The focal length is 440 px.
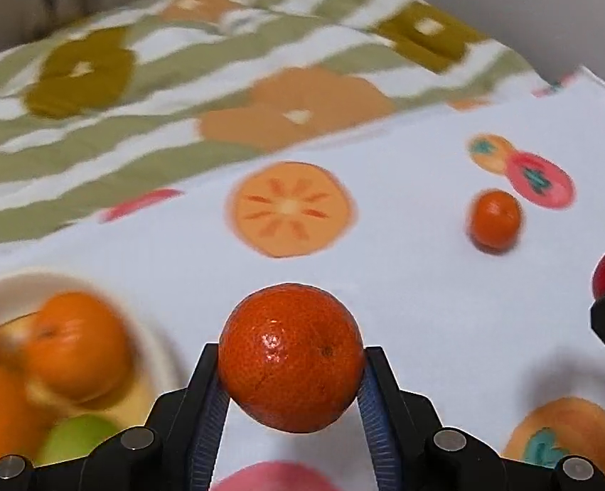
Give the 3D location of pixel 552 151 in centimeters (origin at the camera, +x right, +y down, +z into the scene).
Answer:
(21.5, -8.1, 32.7)

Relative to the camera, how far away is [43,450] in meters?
0.15

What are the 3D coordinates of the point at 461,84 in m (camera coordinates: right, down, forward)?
(0.270, -0.272, 0.674)

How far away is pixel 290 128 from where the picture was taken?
0.62 metres

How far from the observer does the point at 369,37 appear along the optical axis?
73.9 cm

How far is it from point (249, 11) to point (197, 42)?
0.24 meters

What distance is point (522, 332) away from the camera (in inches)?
9.18

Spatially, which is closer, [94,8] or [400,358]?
[400,358]

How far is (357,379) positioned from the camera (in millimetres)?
107

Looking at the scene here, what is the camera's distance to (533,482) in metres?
0.07

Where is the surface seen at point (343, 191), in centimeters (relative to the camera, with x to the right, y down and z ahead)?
(2.8, -3.8, 30.5)

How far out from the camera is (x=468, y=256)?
0.27m

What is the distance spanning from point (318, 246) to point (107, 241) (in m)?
0.15

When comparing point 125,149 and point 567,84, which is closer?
point 567,84

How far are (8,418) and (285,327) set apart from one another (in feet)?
0.46

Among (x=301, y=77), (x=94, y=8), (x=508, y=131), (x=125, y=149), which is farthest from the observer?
(x=94, y=8)

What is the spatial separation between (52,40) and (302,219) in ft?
2.92

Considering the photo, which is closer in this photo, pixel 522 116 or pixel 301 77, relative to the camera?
pixel 522 116

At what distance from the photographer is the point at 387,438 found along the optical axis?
0.09 meters

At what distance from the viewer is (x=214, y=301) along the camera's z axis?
0.26m

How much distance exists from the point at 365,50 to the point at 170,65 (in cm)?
34.4

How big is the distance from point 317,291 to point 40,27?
1171 mm

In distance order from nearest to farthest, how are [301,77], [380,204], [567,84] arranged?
[380,204]
[567,84]
[301,77]
